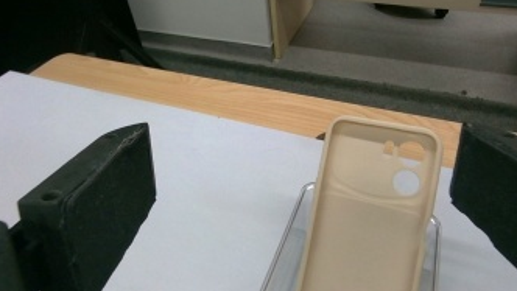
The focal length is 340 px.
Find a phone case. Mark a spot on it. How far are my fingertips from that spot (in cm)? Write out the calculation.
Where the fingertips would meet: at (299, 134), depth ≈ 11.2 cm
Phone case: at (380, 165), depth ≈ 24.7 cm
Forward = object depth - fingertip depth = 24.7 - 11.2 = 13.5 cm
Right of the fingertips ≈ 7.0 cm
Down from the fingertips ≈ 3.1 cm
Distance = √(forward² + right² + down²) = √(13.5² + 7.0² + 3.1²) = 15.5 cm
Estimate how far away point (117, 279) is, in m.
0.29
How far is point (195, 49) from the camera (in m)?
1.82
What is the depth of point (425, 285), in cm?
26.6
